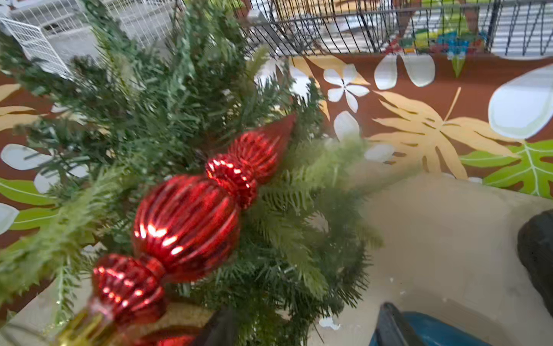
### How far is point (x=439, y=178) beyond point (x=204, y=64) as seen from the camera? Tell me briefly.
Around 0.33 m, I think.

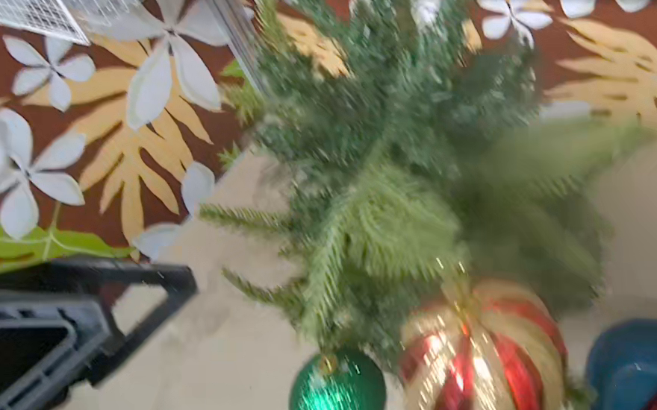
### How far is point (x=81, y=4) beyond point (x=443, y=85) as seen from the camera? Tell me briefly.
Around 0.30 m, I think.

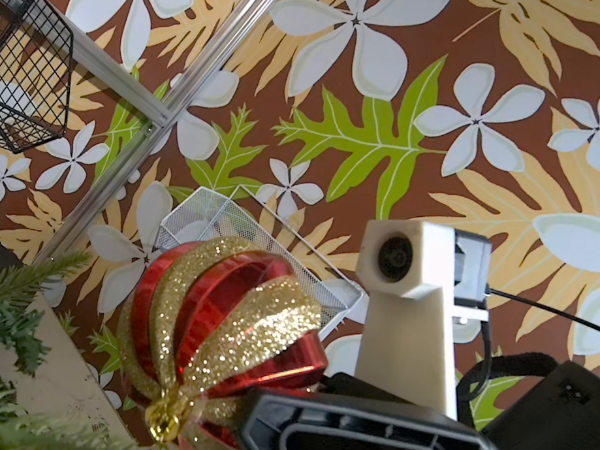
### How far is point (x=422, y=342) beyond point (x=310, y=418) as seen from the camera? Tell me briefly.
Around 0.07 m, I think.

